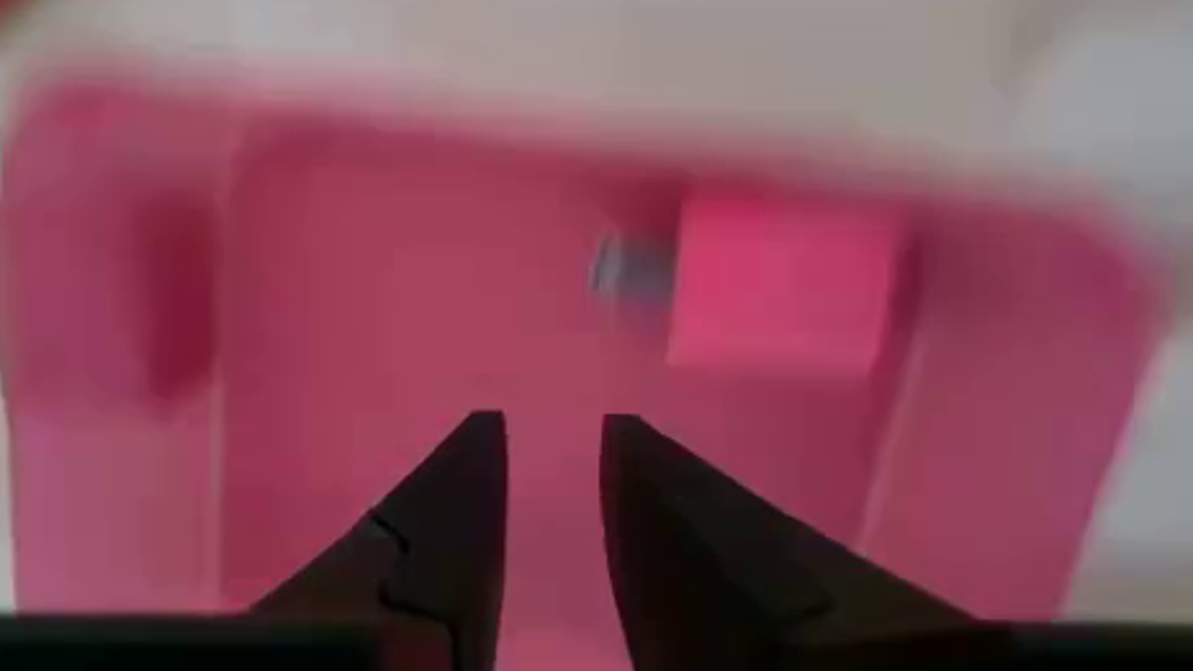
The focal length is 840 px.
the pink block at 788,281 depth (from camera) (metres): 0.153
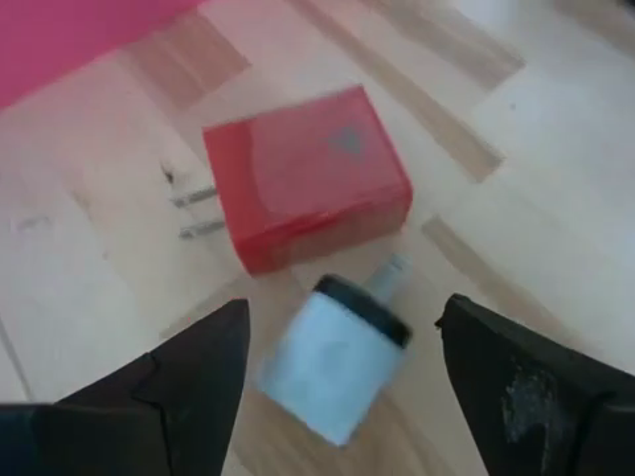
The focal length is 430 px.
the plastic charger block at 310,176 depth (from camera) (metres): 0.128
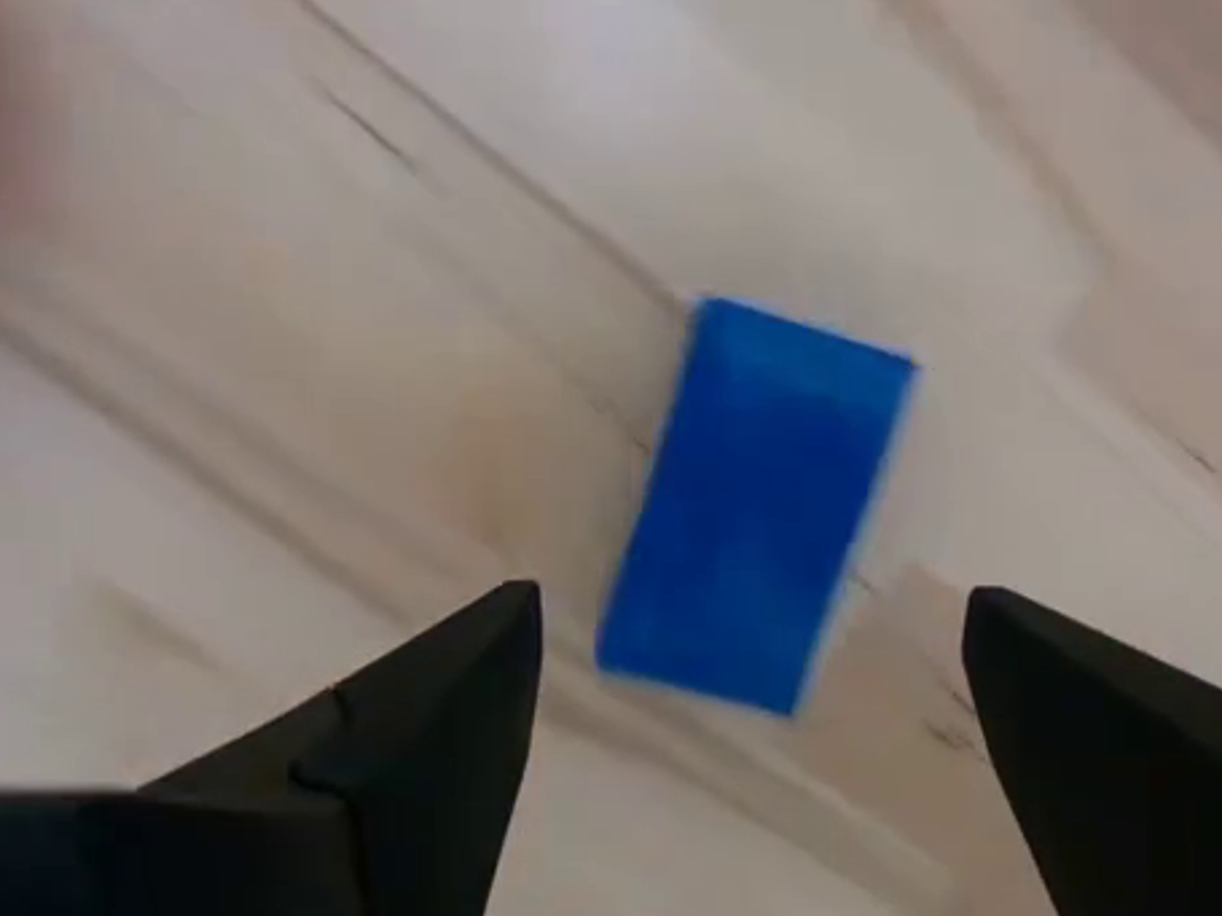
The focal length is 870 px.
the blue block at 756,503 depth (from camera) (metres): 0.134
